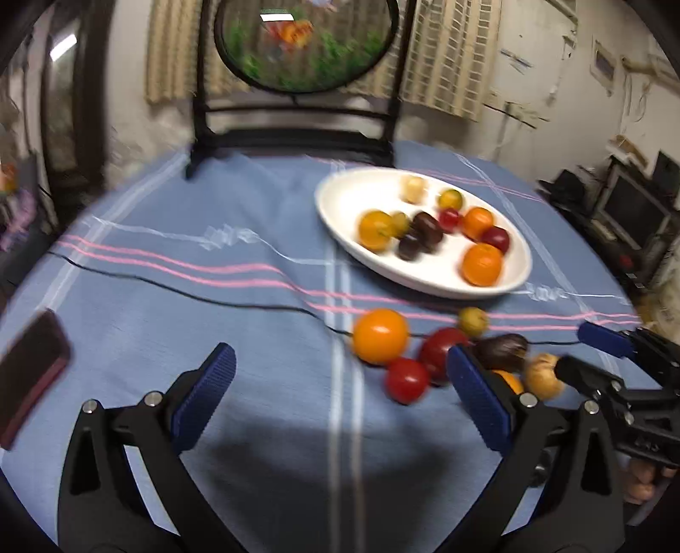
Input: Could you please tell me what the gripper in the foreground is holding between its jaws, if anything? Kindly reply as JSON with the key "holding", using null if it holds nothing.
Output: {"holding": null}
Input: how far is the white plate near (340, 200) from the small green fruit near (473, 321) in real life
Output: 7.9 in.
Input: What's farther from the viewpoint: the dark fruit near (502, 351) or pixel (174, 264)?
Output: Pixel (174, 264).
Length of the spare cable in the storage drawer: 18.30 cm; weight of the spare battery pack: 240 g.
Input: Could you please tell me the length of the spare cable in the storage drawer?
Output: 18.30 cm
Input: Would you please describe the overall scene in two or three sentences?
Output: A table covered with a blue striped cloth has an oval white plate of round, fruit-like items on it, with more of them lying on the cloth nearby. Black gripper jaws with blue pads reach in from the bottom, and part of another similar gripper shows at the right. Behind the table are a dark frame with an oval picture, patterned curtains and a worn, pale wall.
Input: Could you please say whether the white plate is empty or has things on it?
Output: The white plate has several things on it.
